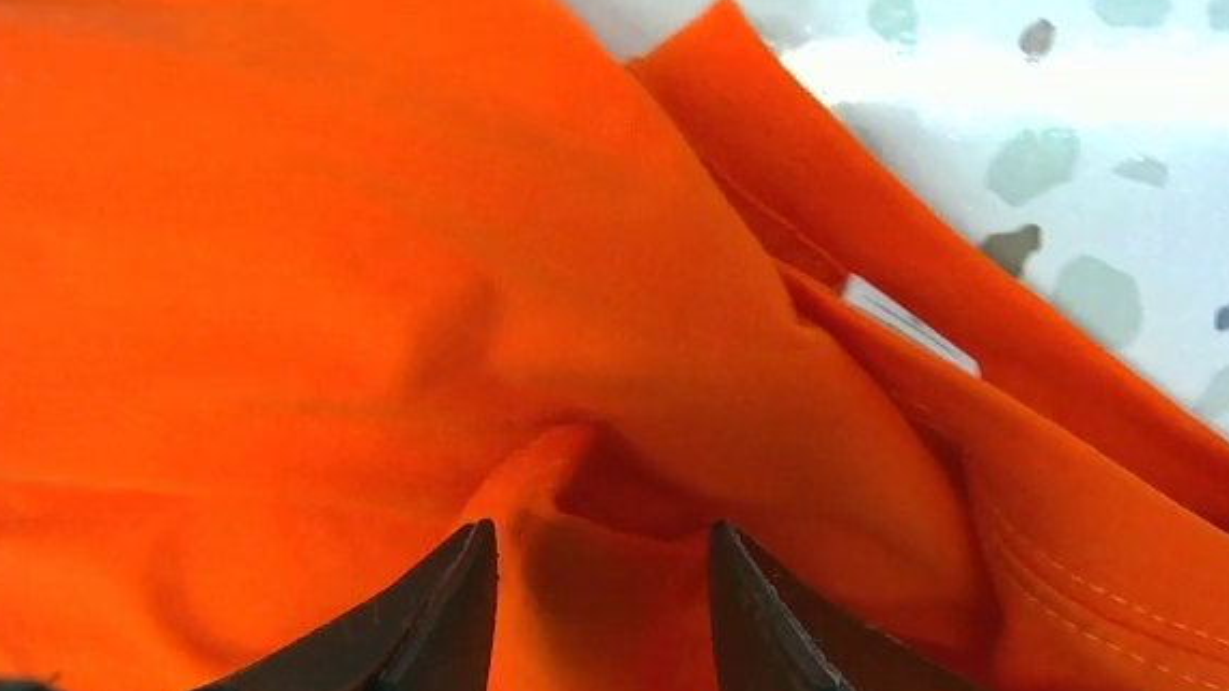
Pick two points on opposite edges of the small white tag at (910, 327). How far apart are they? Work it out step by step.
Physical size: about 2.8 cm
Endpoints: (846, 284), (980, 374)
Size in pixels = sqrt((980 - 846)^2 + (374 - 284)^2) = 161 px
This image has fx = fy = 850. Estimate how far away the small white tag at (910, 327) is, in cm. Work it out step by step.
Depth = focal length * physical size / size in pixels = 850 * 2.8 / 161 = 14.8 cm
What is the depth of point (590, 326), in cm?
13.9
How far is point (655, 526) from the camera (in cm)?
16.1
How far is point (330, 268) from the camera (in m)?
0.156
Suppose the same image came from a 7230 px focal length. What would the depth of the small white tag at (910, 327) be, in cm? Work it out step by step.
Depth = focal length * physical size / size in pixels = 7230 * 2.8 / 161 = 125.7 cm
